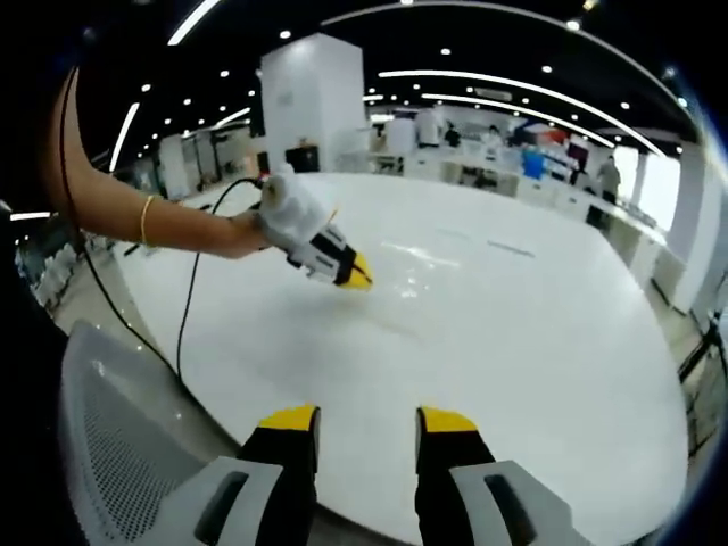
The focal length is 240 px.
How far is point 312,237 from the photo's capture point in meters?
0.231

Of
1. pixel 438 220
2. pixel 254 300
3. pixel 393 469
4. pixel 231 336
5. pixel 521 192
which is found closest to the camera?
pixel 393 469

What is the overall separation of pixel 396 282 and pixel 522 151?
232.0 centimetres

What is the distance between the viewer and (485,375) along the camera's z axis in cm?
24.3

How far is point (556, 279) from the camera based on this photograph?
39.2 centimetres

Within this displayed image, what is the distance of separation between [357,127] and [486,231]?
8.838 feet

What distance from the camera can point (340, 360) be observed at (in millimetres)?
274

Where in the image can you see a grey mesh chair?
(114, 455)

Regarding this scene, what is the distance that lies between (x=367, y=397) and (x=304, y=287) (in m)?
0.221

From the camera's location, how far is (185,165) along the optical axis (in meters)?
3.771

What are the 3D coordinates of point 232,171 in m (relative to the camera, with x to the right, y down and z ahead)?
(-2.997, -2.716, 4.379)

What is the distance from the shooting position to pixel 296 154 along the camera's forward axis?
2.247 m

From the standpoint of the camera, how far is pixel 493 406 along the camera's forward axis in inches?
8.29

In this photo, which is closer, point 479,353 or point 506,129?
point 479,353

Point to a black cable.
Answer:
[187, 308]

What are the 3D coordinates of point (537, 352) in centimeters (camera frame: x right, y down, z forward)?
(23.4, 8.3, 25.9)

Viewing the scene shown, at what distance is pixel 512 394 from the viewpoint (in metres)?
0.219

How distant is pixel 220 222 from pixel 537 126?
6.297 meters

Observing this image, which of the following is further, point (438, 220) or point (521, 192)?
point (521, 192)
